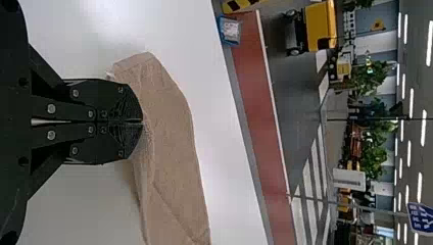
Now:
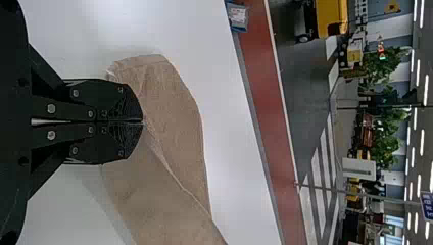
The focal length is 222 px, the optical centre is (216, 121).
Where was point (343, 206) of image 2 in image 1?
[335, 217]
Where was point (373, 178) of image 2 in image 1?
[363, 188]
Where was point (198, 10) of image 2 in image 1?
[191, 29]
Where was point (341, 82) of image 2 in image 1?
[331, 93]
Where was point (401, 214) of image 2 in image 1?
[391, 225]
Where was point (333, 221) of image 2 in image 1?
[324, 232]
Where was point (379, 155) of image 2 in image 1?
[368, 166]
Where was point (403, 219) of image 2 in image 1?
[393, 230]
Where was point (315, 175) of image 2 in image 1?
[306, 185]
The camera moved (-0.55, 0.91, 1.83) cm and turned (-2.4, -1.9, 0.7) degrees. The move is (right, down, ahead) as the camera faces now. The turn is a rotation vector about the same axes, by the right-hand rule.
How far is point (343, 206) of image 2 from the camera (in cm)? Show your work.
Same point in image 1: (335, 217)
Lens distortion: small
With the camera's turn undone = (335, 217) rotated by (2.4, 1.9, -0.7) degrees = (344, 206)
Disparity in x = 344 - 343 = 1 px, too small to triangulate
Depth ~ 774.7 cm
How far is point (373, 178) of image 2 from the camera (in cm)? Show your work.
Same point in image 1: (363, 188)
Lens distortion: small
With the camera's turn undone = (363, 188) rotated by (2.4, 1.9, -0.7) degrees = (373, 178)
Disparity in x = 373 - 373 = 0 px, too small to triangulate
Depth ~ 667.8 cm
